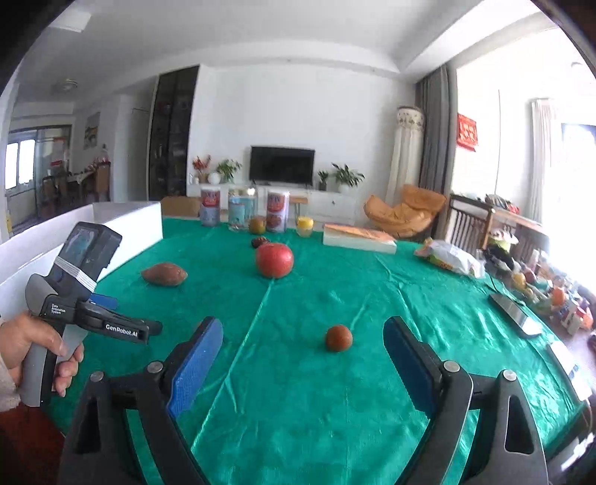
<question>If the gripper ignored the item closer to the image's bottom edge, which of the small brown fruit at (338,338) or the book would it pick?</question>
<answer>the book</answer>
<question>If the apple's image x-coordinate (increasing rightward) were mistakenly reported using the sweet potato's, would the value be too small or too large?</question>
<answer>too small</answer>
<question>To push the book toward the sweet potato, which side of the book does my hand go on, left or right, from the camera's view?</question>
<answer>right</answer>
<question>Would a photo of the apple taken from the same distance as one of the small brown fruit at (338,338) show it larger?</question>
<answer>yes</answer>
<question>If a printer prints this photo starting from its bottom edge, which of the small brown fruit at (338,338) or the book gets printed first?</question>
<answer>the small brown fruit</answer>
